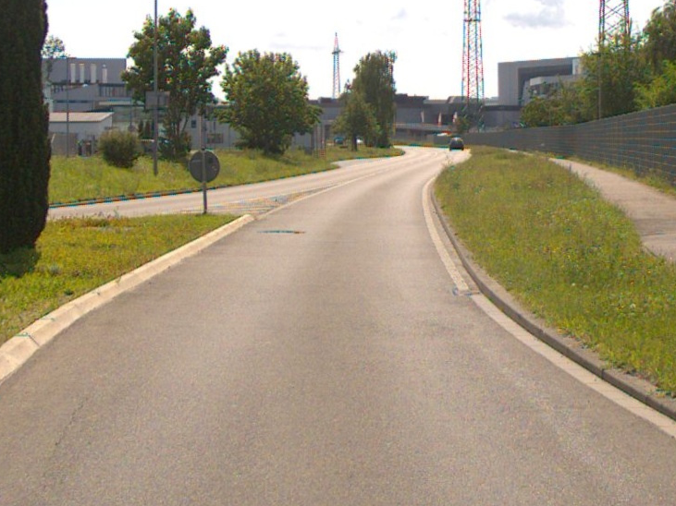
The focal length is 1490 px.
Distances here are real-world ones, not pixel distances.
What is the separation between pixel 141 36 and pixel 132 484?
60936 mm

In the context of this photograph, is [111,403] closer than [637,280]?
Yes

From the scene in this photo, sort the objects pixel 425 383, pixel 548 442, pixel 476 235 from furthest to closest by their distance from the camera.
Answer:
pixel 476 235
pixel 425 383
pixel 548 442

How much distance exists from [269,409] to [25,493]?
225 centimetres

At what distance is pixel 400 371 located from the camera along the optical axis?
10.1m

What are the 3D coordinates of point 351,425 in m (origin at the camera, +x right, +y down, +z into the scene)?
(0.08, 0.90, 8.28)

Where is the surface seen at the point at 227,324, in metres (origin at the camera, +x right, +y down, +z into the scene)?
(-0.93, 0.57, 12.73)

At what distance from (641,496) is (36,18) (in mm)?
12037

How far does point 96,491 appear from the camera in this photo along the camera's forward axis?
6691mm

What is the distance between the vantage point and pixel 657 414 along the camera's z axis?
8.39m

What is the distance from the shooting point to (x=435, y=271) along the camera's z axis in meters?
17.9

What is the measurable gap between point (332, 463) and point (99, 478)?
3.62 feet

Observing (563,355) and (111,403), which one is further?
(563,355)

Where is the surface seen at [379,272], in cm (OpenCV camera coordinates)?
(49, 22, 1756)

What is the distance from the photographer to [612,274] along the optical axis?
45.3ft

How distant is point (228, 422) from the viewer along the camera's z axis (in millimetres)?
8394

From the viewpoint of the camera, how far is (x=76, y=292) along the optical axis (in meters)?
14.8

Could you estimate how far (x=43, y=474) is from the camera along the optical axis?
23.4ft

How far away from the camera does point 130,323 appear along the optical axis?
1264 cm

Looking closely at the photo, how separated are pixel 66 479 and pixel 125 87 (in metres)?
59.8

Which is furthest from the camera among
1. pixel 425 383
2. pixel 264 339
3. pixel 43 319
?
pixel 43 319

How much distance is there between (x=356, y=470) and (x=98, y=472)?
1.21 m

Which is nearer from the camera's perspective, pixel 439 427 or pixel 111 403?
pixel 439 427
